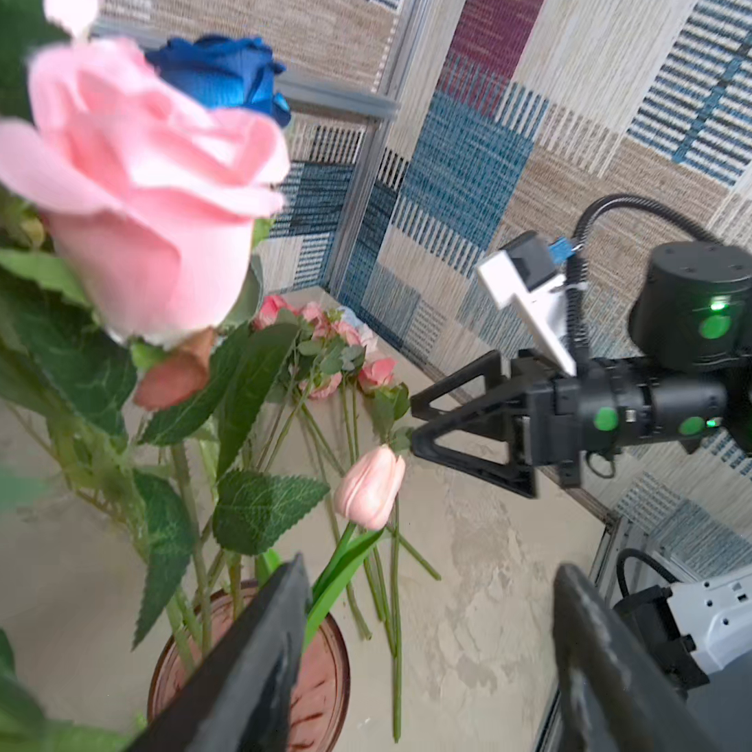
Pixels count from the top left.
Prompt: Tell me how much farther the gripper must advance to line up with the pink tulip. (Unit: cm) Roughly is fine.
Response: approximately 13 centimetres

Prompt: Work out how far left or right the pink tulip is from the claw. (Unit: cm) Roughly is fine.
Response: left 3 centimetres

